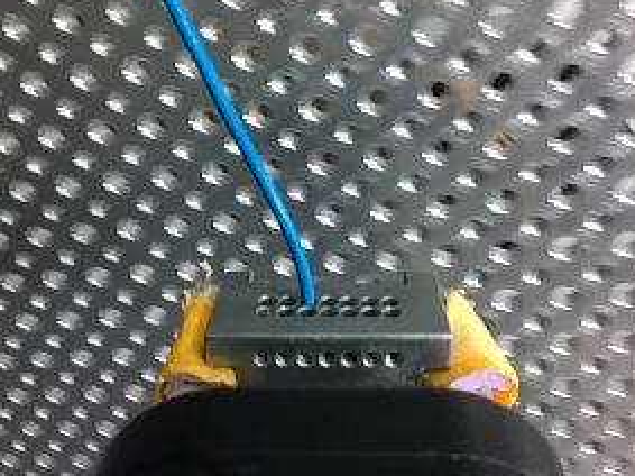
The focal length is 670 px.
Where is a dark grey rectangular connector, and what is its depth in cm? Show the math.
Position in the image: (364, 340)
Edge pixels: (209, 330), (447, 330)
Apparent size = 447 - 209 = 238 px
Actual size ≈ 4.0 cm
Depth = focal length · actual size / apparent size = 670 · 4.0 / 238 = 11.3 cm
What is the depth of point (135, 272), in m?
0.273
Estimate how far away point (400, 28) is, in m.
0.213
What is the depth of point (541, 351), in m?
0.255
